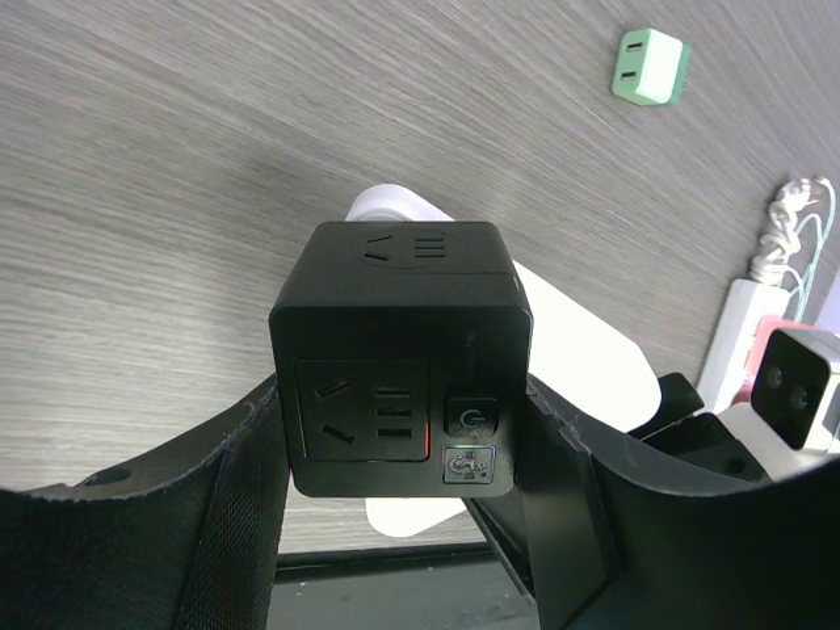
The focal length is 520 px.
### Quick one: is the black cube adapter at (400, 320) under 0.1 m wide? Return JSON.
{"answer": true}

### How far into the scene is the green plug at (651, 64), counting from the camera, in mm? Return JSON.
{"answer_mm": 335}

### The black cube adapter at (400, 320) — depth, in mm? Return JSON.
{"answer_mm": 111}

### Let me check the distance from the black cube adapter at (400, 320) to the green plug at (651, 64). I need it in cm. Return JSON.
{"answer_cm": 32.0}

